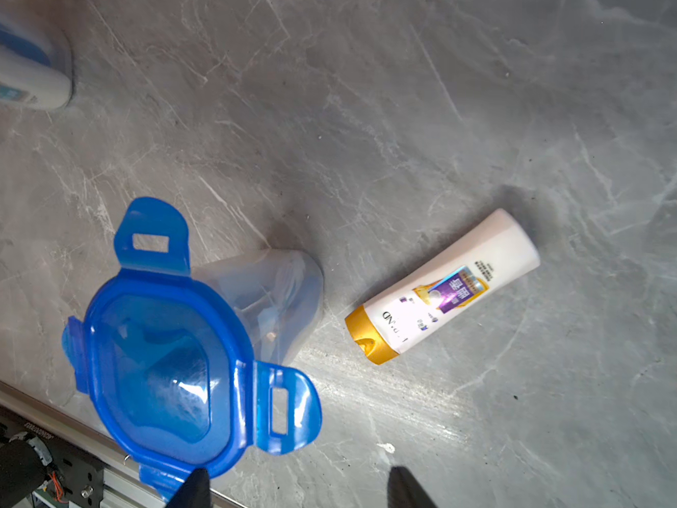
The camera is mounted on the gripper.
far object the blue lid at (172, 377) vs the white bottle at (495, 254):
the white bottle
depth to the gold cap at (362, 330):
237 mm
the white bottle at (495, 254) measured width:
35 mm
